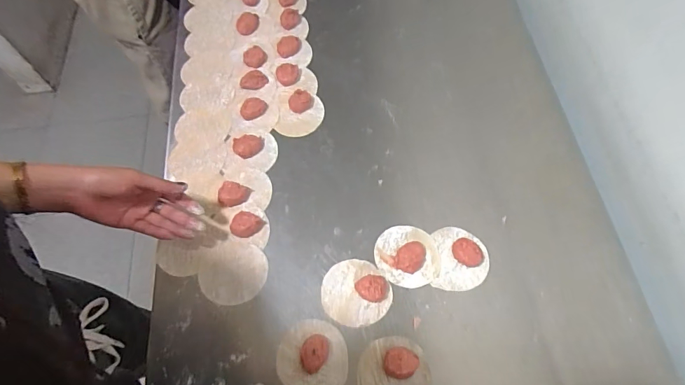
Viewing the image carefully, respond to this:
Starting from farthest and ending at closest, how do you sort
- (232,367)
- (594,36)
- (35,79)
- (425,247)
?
1. (35,79)
2. (594,36)
3. (425,247)
4. (232,367)

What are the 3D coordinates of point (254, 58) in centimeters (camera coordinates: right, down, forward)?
(-14.7, -22.4, 69.7)

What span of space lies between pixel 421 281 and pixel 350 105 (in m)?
0.30

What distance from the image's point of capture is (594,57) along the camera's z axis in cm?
63.1

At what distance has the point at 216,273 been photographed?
0.54m

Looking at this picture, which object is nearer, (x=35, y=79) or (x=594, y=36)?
(x=594, y=36)

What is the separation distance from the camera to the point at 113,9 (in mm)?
925

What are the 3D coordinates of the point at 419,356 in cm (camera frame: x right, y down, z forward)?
(9.0, 19.1, 48.5)

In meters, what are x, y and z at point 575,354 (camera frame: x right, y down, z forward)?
(0.269, 0.187, 0.480)

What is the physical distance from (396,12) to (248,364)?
63.7 centimetres

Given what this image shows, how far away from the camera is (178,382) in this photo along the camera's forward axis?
47.5 centimetres

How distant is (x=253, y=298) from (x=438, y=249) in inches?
9.60

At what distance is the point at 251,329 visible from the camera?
1.666 feet

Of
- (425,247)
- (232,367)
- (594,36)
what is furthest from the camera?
(594,36)

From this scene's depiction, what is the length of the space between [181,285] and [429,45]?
21.58 inches

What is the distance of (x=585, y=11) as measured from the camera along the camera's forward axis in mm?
637

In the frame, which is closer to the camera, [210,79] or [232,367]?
[232,367]

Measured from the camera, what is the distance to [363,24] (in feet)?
2.46

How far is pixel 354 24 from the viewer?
2.466 ft

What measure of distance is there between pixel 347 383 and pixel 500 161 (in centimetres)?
36.3

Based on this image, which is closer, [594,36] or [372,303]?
[372,303]

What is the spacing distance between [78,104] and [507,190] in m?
1.79

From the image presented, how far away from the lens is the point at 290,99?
2.131 ft
